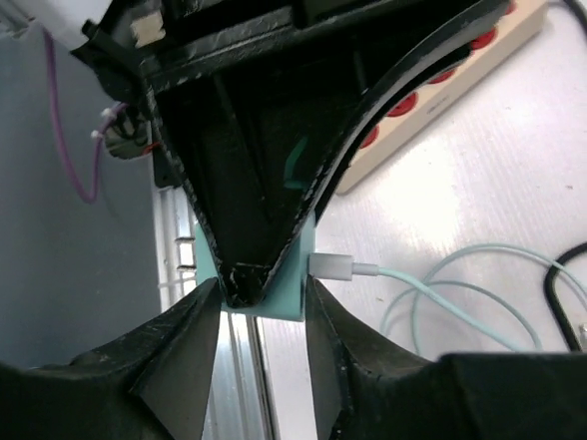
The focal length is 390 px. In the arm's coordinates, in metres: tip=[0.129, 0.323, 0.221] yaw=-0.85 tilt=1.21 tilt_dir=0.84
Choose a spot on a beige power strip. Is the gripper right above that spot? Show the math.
Beige power strip: pixel (521, 24)
Where the gripper would land: (261, 286)
Error right in the picture: about 0.171 m
Error up in the picture: about 0.254 m
Picture right, in the arm's axes = (cos(yaw), sin(yaw)) = (cos(-0.85), sin(-0.85)) = (0.660, -0.751)
Picture up, in the arm's axes = (-sin(yaw), cos(yaw)) = (0.751, 0.660)
Move = error right * picture right + error up * picture up = 0.171 * (0.660, -0.751) + 0.254 * (0.751, 0.660) = (0.304, 0.039) m
New position = tip + move = (0.129, 0.323) + (0.304, 0.039) = (0.433, 0.362) m
Length of the move = sqrt(0.304^2 + 0.039^2) = 0.306 m
Lined up (within 0.02 m)? 0.306 >= 0.02, so no
